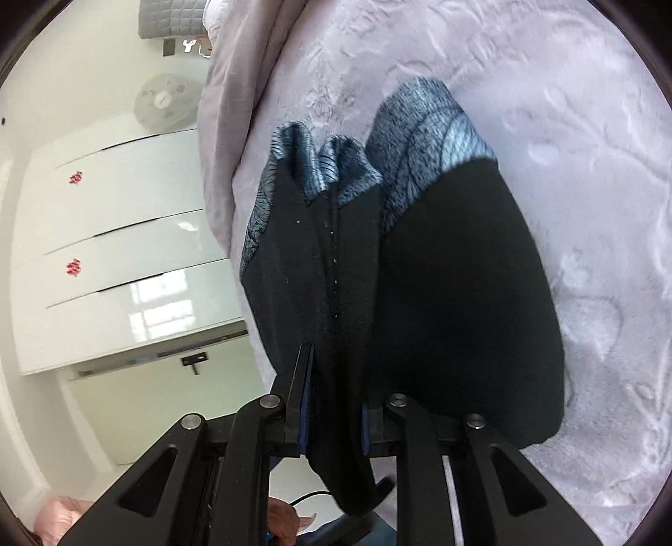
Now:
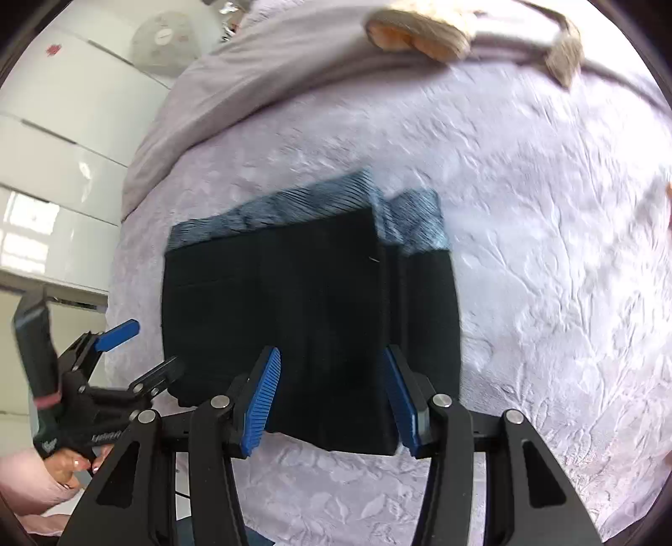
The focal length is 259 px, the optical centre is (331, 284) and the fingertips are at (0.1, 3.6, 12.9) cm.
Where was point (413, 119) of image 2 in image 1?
[356, 14]
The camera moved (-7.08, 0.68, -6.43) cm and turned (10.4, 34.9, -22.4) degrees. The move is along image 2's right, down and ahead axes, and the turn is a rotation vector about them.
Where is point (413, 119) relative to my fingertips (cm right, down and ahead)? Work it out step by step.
Same point in image 1: (356, 14)
Lens distortion: too large to triangulate
Depth ≈ 20.5 cm
Right of the camera ≈ 7.9 cm
Down from the camera ≈ -16.0 cm
From the fingertips = (right, down, depth) − fingertips = (7.9, -16.0, 20.5) − (0.1, 3.6, 12.9) = (7.8, -19.6, 7.6) cm
Between the fingers? no
